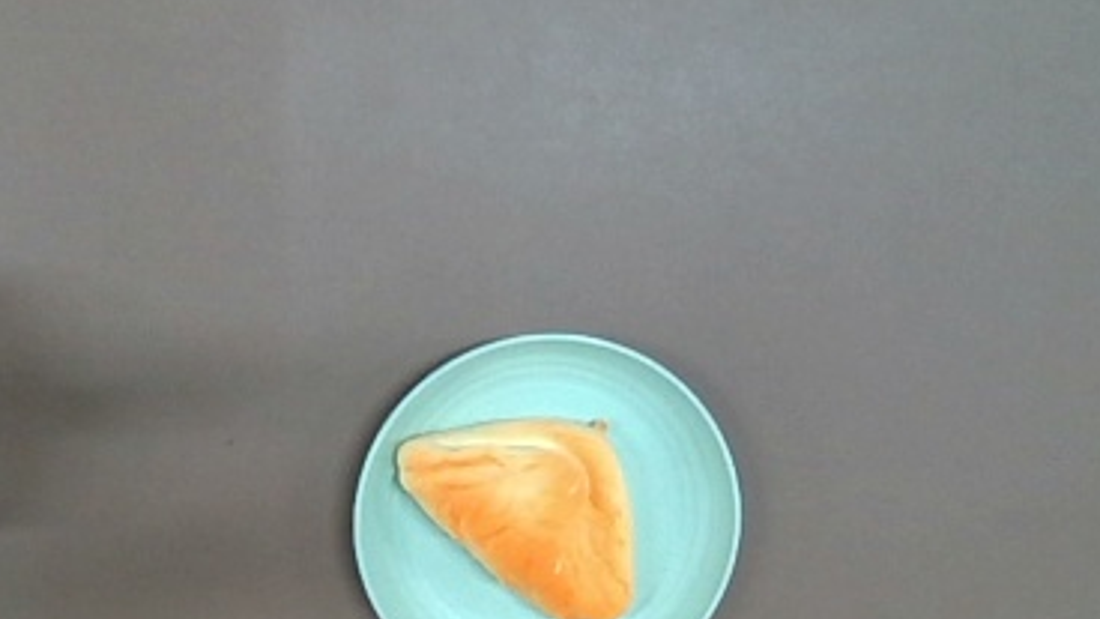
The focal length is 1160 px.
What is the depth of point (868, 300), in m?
0.597
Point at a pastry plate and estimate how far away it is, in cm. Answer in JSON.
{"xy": [437, 599], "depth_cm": 60.9}
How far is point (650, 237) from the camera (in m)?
0.589
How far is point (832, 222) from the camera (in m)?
0.590
